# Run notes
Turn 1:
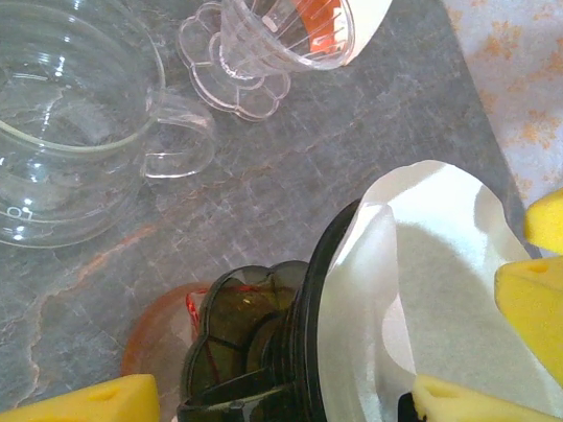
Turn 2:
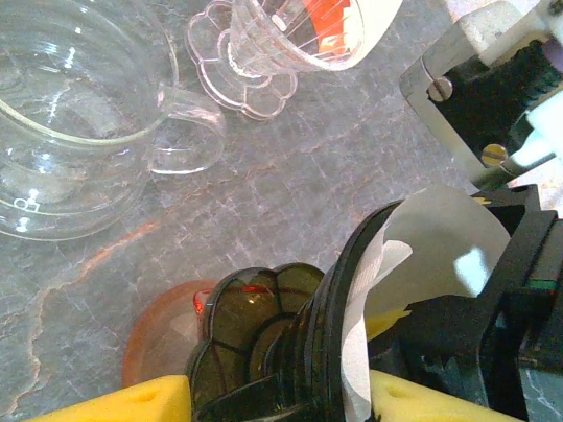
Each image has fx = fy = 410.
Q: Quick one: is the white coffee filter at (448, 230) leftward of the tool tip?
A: nope
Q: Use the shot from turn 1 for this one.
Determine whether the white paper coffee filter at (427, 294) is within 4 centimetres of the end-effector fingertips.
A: nope
